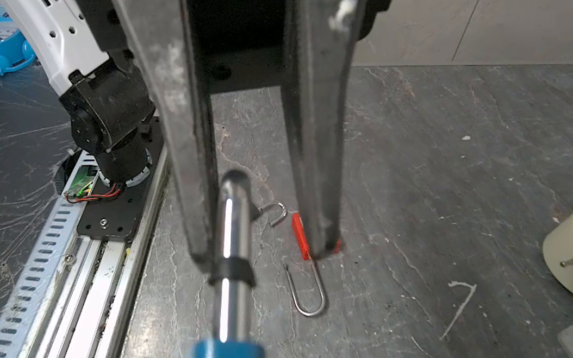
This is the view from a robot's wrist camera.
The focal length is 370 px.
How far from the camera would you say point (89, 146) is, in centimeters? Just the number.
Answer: 37.1
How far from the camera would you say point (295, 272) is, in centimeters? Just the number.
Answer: 38.7
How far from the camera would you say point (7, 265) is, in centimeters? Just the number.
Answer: 36.2
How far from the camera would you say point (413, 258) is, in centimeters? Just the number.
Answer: 40.8
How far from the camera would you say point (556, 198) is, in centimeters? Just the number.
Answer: 46.8
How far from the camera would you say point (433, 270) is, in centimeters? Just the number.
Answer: 40.1
